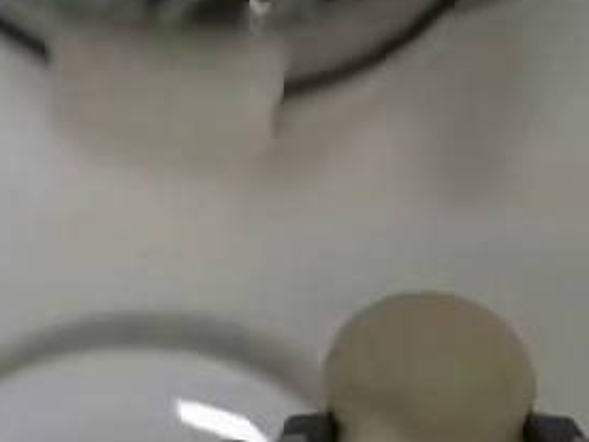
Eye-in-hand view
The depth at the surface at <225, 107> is 376 mm.
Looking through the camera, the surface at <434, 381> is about 209 mm away.
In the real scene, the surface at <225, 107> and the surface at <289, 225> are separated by 102 mm, point to point.
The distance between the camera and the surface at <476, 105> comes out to 474 mm.
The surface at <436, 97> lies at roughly 474 mm from the camera.
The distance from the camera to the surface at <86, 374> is 415 mm.
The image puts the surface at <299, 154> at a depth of 461 mm.
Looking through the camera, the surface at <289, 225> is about 451 mm away.
